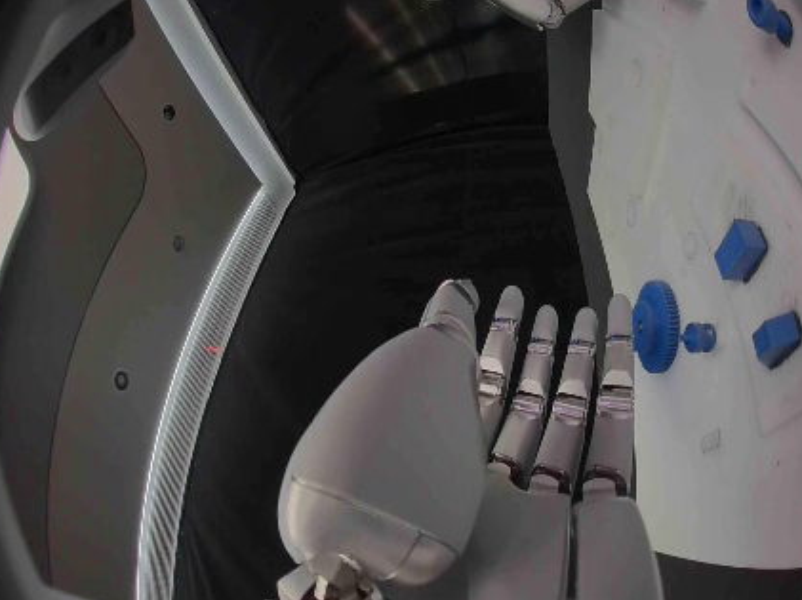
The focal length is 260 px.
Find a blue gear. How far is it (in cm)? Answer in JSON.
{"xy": [656, 317], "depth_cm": 13.6}
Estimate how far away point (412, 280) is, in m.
0.92
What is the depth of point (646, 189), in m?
0.14
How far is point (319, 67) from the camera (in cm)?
99.9
